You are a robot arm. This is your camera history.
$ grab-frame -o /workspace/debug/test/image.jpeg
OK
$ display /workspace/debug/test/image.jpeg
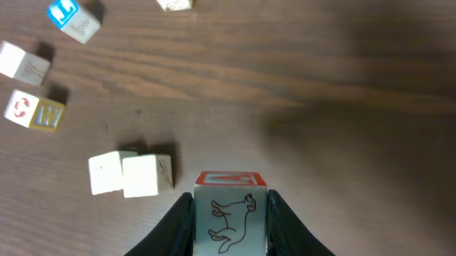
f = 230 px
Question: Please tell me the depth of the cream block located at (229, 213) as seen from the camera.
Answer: About 3.4 in

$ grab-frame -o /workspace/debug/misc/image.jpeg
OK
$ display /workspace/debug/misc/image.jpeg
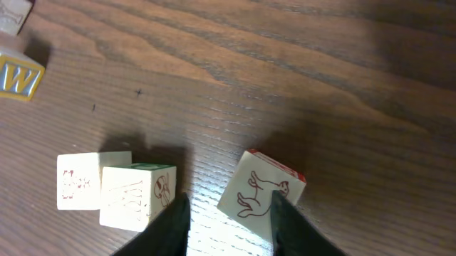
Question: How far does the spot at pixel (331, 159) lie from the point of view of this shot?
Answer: About 4.8 in

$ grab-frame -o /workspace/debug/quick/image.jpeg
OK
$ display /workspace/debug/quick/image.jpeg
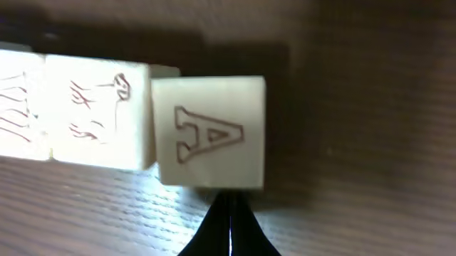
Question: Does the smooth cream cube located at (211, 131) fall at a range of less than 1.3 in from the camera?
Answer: No

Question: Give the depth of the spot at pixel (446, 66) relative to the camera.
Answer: About 3.1 in

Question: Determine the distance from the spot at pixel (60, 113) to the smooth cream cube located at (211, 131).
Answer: About 1.7 in

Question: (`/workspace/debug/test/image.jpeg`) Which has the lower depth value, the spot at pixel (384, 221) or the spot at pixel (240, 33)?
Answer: The spot at pixel (384, 221)

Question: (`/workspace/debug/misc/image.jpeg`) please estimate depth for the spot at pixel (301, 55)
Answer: About 5.1 in

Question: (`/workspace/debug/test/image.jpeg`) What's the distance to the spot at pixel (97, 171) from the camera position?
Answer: About 7.7 in

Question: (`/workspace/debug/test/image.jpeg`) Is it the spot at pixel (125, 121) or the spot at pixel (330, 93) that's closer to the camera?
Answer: The spot at pixel (330, 93)

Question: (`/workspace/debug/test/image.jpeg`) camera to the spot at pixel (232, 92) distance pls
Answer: About 8.4 in

